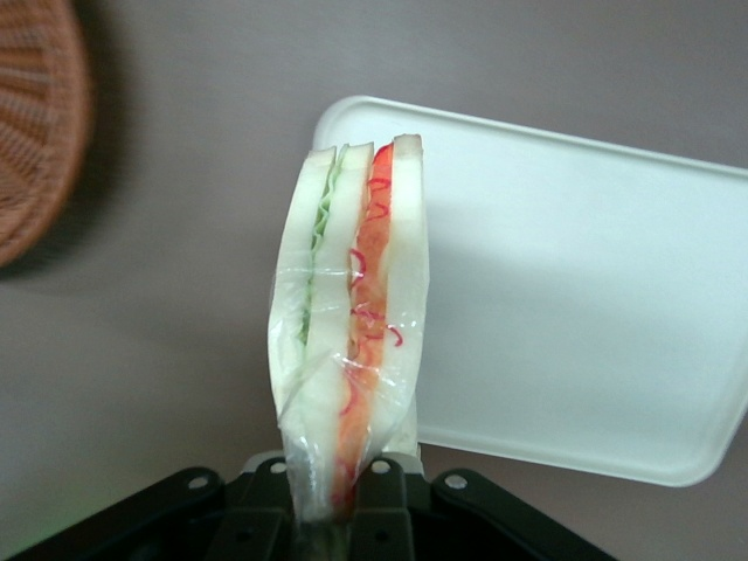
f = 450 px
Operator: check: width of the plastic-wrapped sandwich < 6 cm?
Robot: yes
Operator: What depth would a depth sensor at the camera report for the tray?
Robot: 36 cm
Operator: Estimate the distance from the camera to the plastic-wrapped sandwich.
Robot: 14 cm
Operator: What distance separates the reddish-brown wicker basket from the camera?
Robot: 31 cm
